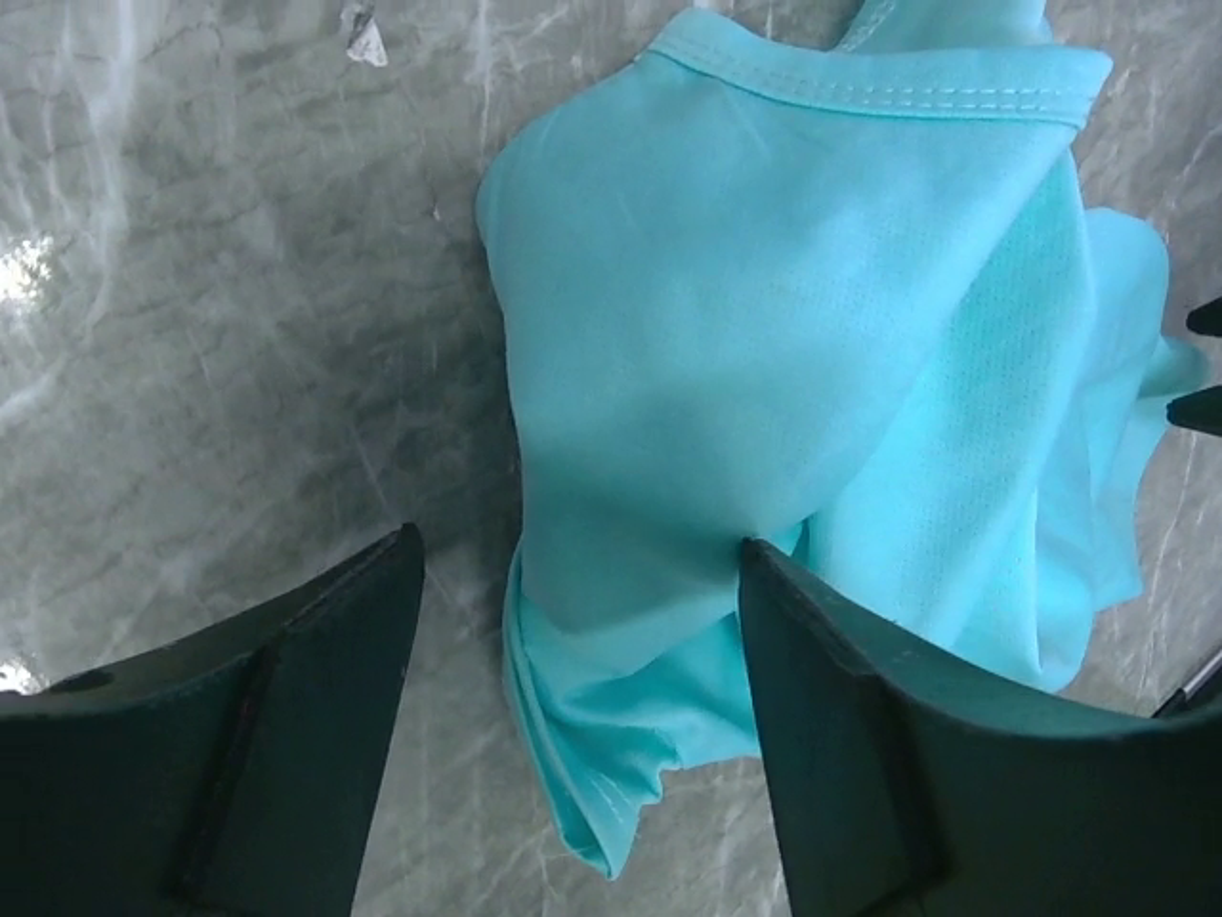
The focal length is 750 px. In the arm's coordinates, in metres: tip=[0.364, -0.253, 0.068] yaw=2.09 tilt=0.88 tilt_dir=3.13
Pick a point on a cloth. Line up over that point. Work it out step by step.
Cloth: pixel (825, 316)
Where the gripper would land: (566, 546)
Offset right in the image ~ 0.040 m
Offset up in the image ~ 0.048 m
Image right, in the arm's axes = (cos(yaw), sin(yaw)) = (cos(2.09), sin(2.09)) = (-0.496, 0.868)
Image up, in the arm's axes = (-sin(yaw), cos(yaw)) = (-0.868, -0.496)
Move = offset right * image right + offset up * image up = 0.040 * (-0.496, 0.868) + 0.048 * (-0.868, -0.496) = (-0.062, 0.011) m
Target = tip + move = (0.364, -0.253) + (-0.062, 0.011) = (0.302, -0.242) m
Distance to move = sqrt((-0.062)**2 + 0.011**2) = 0.063 m
Lined up before moving (within 0.02 m)? 0.063 >= 0.02, so no
